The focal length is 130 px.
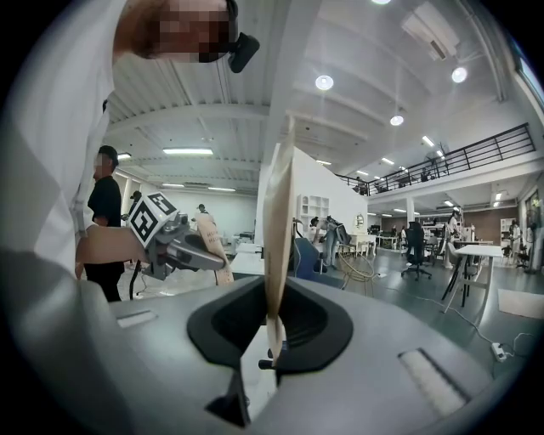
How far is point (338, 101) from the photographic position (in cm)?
380.8

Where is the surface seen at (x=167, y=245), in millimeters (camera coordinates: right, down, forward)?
(-188, 56, 178)

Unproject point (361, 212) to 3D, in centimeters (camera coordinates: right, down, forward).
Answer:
(323.3, -2.1, 431.7)

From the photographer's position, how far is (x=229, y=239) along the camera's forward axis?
18.027 feet

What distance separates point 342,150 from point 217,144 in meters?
7.320

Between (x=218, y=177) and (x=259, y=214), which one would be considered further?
(x=218, y=177)

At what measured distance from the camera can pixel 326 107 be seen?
4.180 metres

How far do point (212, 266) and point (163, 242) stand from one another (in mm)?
94

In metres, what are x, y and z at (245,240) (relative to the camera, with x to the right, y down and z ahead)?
(-0.809, 0.722, 3.264)

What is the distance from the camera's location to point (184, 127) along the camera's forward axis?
6.032 ft

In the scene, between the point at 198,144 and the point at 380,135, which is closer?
the point at 198,144

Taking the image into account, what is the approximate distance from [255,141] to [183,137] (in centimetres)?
155.9

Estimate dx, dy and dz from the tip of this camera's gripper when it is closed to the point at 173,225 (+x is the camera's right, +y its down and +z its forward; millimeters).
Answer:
(-189, -30, 100)

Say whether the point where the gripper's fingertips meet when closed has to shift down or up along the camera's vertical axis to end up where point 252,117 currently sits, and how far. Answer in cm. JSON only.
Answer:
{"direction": "up", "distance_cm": 140.1}

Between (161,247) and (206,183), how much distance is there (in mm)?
5836

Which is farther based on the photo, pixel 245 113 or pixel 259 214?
pixel 259 214

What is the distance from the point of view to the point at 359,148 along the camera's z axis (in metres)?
6.396

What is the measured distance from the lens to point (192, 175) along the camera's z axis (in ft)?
14.704

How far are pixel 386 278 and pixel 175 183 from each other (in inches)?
294.11

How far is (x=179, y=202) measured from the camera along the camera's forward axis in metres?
5.100

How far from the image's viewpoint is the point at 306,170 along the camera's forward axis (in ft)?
12.691

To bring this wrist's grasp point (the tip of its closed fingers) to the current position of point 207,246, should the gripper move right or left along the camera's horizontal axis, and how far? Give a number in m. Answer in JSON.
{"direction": "left", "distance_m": 0.119}

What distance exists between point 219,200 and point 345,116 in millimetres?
6851

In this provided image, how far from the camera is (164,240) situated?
175 mm

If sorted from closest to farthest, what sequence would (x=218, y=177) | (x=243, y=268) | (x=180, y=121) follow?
1. (x=243, y=268)
2. (x=180, y=121)
3. (x=218, y=177)

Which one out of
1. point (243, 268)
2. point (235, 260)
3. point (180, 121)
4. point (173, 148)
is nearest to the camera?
point (243, 268)

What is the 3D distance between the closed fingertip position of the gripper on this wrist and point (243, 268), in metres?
1.275
